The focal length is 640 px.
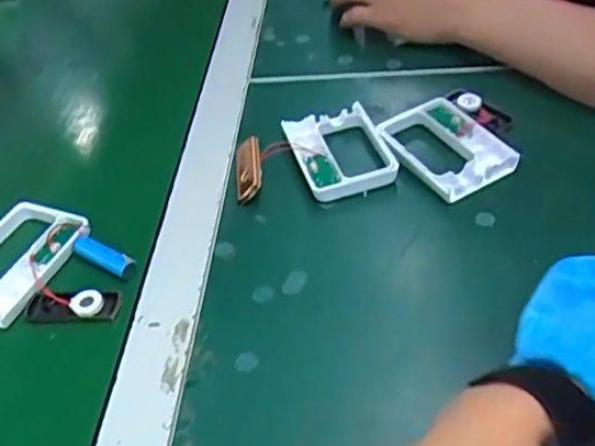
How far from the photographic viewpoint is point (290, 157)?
50.5 centimetres

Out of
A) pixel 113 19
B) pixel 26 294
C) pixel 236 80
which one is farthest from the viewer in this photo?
pixel 113 19

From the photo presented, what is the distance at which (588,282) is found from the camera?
0.287 meters

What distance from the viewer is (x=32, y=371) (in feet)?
1.340

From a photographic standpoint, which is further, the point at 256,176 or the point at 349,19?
the point at 349,19

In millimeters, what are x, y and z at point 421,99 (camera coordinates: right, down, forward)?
(113, -113, 582)

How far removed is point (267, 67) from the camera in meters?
0.617

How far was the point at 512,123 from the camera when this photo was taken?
51.8 centimetres

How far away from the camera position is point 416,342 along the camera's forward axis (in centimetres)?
38.5

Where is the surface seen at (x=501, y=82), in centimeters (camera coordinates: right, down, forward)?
(17.7, -12.1, 55.1)

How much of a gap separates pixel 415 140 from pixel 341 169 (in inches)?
2.82

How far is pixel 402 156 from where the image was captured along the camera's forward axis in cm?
49.1

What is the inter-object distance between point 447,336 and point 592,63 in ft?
0.854

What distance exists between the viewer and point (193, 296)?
0.424m

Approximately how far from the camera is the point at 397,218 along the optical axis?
46.5cm

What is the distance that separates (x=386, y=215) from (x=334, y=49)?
10.18 inches

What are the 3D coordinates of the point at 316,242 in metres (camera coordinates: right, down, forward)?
(0.014, 0.013, 0.447)

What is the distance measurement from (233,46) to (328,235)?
0.958ft

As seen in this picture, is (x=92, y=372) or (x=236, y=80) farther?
(x=236, y=80)

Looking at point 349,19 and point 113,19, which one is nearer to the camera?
point 349,19

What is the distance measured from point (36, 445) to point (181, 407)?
10.4 cm

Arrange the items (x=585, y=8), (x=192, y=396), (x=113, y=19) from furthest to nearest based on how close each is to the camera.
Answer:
1. (x=113, y=19)
2. (x=585, y=8)
3. (x=192, y=396)

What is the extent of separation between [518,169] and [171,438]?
0.314 meters
